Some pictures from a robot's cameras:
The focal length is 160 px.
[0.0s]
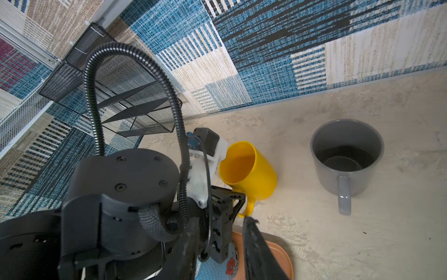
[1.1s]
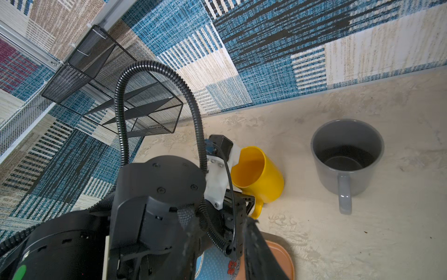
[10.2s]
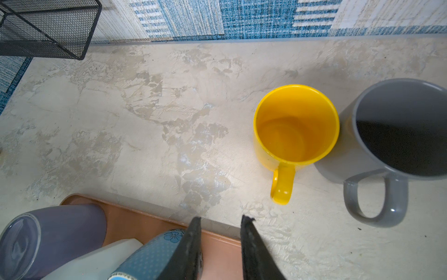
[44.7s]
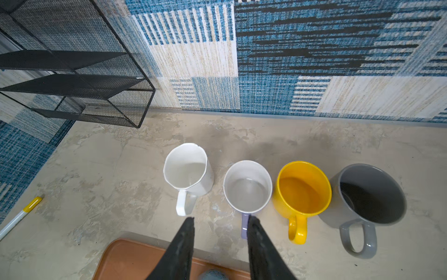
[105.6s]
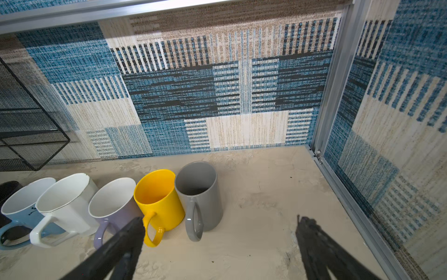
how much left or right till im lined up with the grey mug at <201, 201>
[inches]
left: 1.2 in
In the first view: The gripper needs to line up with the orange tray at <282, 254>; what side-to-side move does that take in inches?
right: 4.4 in
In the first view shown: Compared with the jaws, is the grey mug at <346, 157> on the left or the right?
right
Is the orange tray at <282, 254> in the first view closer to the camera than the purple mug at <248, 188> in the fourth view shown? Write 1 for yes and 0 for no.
1
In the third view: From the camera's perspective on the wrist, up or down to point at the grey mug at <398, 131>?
up
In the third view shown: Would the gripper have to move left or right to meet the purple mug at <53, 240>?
left
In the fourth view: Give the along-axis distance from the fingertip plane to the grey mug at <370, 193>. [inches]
5.1 in
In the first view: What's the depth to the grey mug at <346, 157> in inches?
11.6 in
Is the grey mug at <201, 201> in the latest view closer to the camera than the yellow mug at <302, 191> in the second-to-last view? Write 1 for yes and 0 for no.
1
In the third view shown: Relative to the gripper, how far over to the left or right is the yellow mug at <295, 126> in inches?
right: 4.5 in
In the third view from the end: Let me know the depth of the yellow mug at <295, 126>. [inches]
9.3 in
